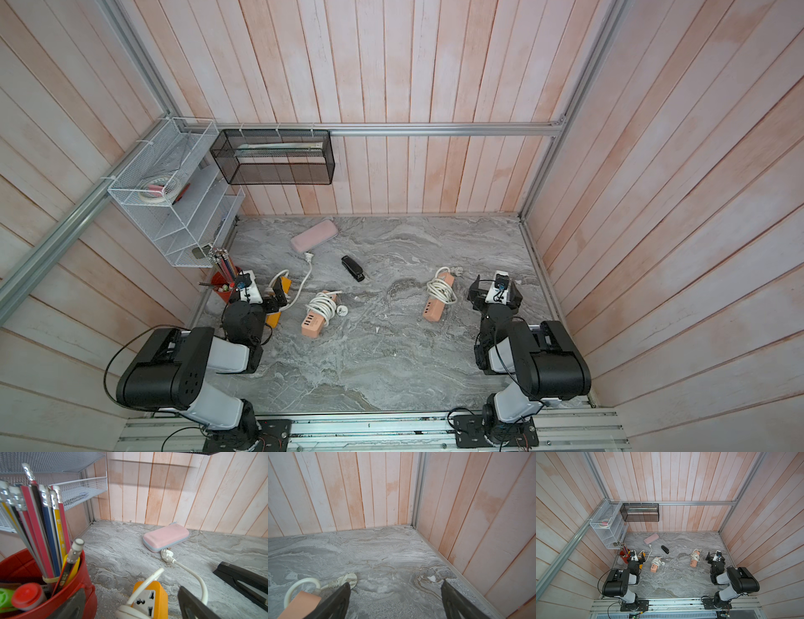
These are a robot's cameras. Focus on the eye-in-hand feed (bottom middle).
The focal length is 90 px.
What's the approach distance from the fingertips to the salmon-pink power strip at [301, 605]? 1 cm
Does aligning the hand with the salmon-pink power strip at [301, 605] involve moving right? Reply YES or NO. NO
